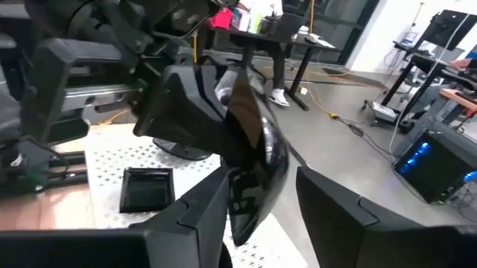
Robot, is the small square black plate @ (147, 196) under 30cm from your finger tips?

Yes.

